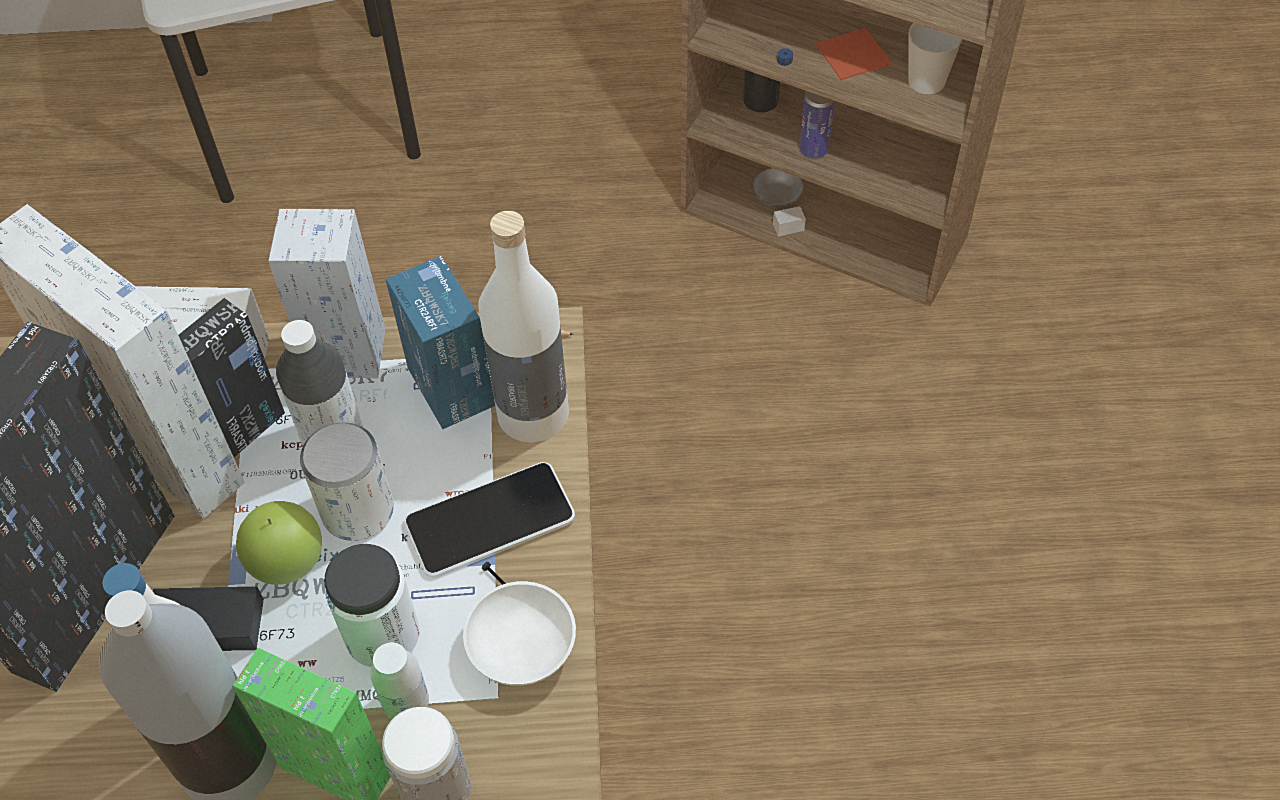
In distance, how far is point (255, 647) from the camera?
1416 millimetres

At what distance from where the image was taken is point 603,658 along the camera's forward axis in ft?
7.80

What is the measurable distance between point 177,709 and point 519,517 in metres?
0.43

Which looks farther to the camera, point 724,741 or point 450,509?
point 724,741

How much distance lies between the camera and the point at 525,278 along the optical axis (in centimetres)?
137.3

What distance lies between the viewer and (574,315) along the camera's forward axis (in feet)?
5.40

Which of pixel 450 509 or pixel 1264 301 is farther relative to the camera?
pixel 1264 301

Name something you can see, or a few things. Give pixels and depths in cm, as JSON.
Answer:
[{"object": "bottle", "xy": [314, 381], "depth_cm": 142.9}]

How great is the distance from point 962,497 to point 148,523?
4.886ft

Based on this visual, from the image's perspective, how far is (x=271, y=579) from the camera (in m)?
1.42

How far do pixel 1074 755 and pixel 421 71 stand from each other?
189.4 cm

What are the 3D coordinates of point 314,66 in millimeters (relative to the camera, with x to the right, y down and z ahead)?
(-694, -711, 3166)

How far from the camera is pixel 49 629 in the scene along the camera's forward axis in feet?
4.45

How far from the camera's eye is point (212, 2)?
2.60 metres

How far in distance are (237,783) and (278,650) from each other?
0.506 feet

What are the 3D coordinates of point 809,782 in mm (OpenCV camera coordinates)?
(257, 581, 2255)

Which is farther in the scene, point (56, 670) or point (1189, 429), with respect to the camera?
point (1189, 429)

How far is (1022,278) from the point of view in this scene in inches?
110.37
